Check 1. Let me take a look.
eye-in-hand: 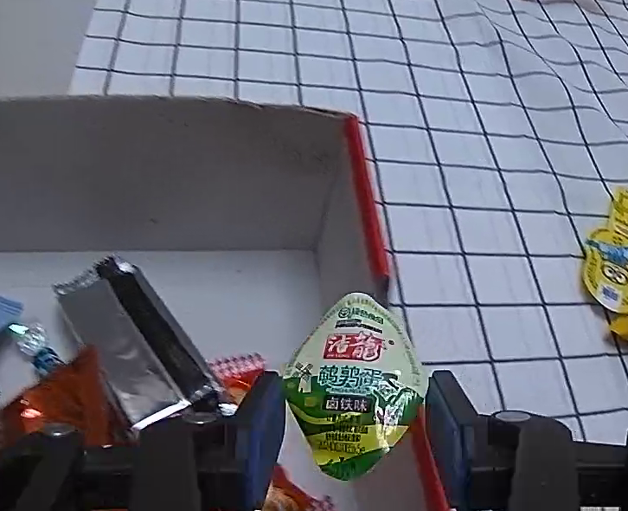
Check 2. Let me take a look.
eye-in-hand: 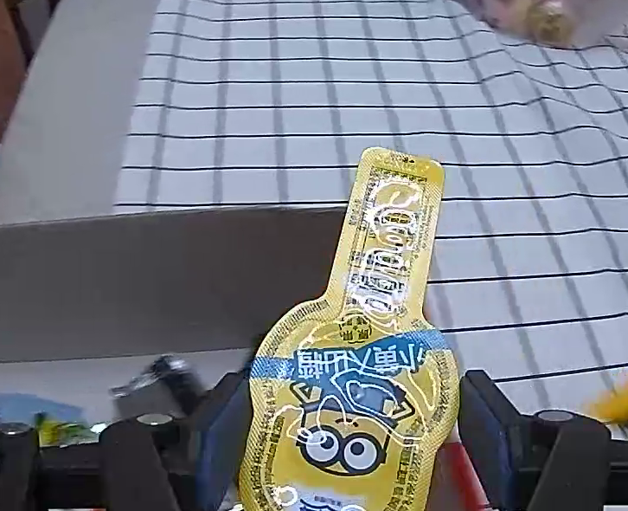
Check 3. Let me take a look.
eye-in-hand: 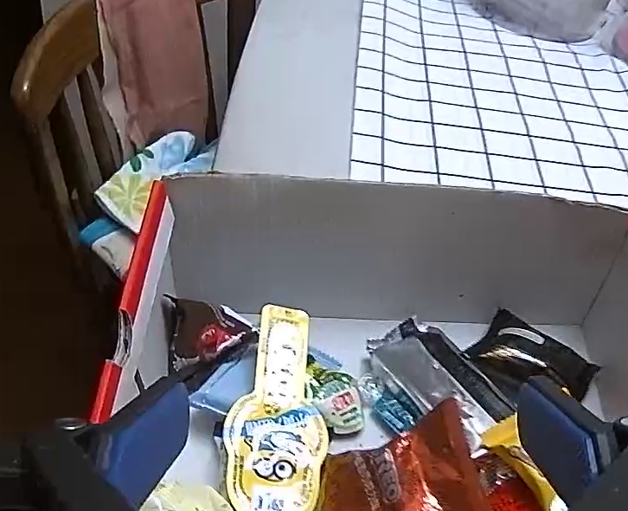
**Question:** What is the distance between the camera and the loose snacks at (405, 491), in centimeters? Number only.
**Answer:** 26.5

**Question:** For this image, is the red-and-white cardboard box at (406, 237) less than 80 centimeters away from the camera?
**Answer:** yes

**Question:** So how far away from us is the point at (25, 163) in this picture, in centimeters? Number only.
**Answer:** 164.4

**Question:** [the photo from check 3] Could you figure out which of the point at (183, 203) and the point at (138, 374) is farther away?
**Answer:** point at (183, 203)

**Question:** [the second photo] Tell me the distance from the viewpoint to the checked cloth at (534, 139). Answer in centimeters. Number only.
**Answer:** 51.8

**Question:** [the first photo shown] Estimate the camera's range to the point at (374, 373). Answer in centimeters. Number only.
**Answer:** 14.6

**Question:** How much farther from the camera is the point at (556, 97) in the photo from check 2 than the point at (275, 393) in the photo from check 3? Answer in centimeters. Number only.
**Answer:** 23.1

